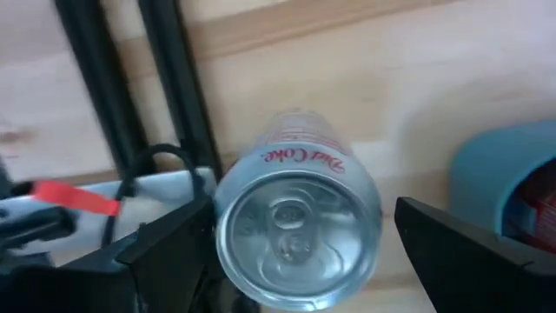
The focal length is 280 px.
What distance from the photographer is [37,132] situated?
0.771 ft

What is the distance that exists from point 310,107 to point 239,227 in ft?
0.42

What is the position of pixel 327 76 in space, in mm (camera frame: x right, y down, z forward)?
(33, -58, 197)

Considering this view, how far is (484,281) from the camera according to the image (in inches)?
2.61

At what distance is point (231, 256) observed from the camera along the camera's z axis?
10.0 cm

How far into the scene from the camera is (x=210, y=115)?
214 millimetres

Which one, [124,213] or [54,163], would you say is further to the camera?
[54,163]

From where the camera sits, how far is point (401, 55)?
0.614 feet

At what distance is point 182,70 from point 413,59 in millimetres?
155

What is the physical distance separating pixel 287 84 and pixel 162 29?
3.55 inches

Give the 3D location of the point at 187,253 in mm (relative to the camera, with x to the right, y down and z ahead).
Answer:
(-27, 27, 82)

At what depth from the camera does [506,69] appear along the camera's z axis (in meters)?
0.18

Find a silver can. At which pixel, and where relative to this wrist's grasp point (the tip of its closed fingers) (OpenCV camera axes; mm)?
(295, 229), offset (-5, 6, -10)

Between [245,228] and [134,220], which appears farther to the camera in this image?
[134,220]

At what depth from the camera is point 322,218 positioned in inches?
3.86

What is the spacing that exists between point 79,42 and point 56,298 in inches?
8.13

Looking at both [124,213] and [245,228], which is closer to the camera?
[245,228]

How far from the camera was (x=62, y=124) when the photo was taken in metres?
0.23
